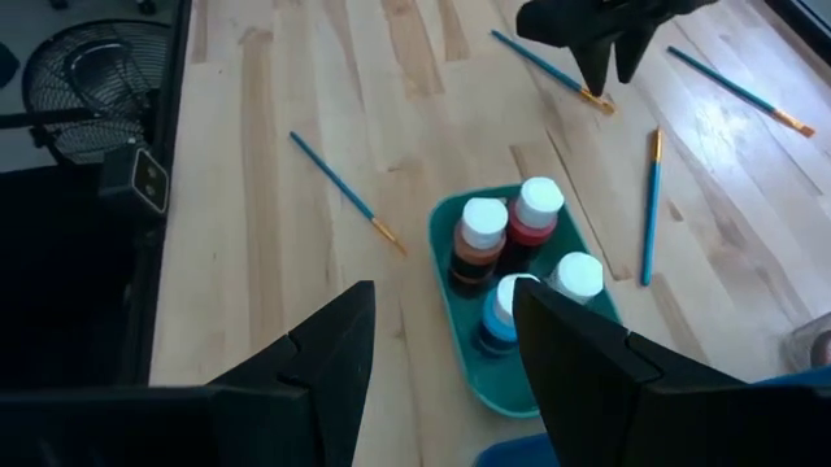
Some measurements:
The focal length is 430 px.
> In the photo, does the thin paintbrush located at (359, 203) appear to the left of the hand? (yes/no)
yes
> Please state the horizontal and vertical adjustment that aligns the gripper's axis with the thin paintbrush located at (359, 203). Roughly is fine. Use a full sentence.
To line the gripper up with the thin paintbrush located at (359, 203) in its own frame, it should move 6 centimetres to the left and 5 centimetres down.
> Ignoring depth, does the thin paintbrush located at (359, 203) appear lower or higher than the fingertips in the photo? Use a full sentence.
The thin paintbrush located at (359, 203) is higher in the photo.
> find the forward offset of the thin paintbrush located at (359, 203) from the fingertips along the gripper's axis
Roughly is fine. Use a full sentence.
In the gripper's forward direction, the gap from the tips to the thin paintbrush located at (359, 203) measures 26 centimetres.
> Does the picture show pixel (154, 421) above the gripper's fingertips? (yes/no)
No.
